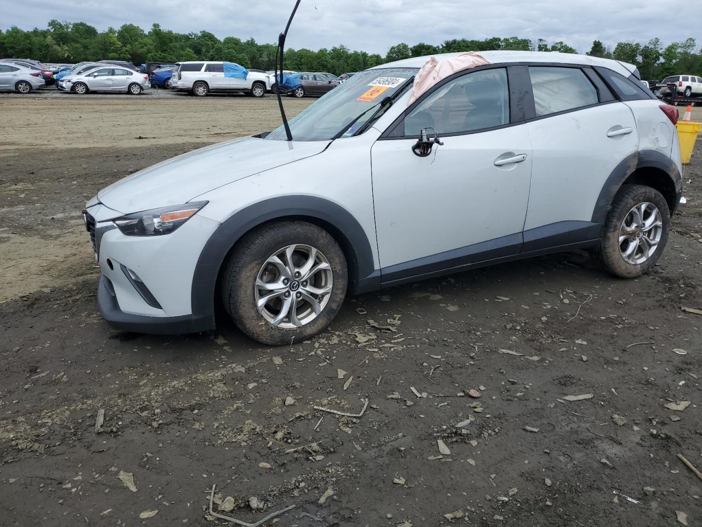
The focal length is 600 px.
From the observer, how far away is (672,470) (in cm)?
261

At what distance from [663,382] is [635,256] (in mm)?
1712

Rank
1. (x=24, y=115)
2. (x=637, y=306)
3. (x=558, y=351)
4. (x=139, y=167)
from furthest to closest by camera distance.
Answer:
(x=24, y=115) → (x=139, y=167) → (x=637, y=306) → (x=558, y=351)

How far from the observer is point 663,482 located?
2537 mm

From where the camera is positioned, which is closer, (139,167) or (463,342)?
(463,342)

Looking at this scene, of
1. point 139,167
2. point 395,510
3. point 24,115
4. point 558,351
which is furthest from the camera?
point 24,115

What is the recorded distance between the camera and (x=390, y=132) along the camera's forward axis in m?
3.76

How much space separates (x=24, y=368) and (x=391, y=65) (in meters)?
3.22

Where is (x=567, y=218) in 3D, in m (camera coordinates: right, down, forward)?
(1.58, -0.33, 4.36)

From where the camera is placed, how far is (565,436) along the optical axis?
2857 millimetres

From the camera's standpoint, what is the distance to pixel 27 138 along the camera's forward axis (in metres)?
12.8

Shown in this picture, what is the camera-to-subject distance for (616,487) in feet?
8.23

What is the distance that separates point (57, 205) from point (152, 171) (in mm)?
3877

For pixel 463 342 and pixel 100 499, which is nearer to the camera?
pixel 100 499

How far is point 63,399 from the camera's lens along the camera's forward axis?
317 centimetres

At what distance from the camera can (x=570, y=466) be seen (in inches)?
104

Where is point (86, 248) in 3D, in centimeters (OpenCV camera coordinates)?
(-249, -14, 562)

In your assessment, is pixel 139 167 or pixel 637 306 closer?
pixel 637 306

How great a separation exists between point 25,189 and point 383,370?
6.73 m

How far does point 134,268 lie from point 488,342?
7.17 feet

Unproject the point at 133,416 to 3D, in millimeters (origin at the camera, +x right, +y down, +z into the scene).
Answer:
(-1101, 776, 3016)

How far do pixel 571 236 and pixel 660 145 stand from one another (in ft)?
3.59

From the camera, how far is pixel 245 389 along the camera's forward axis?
3262 mm
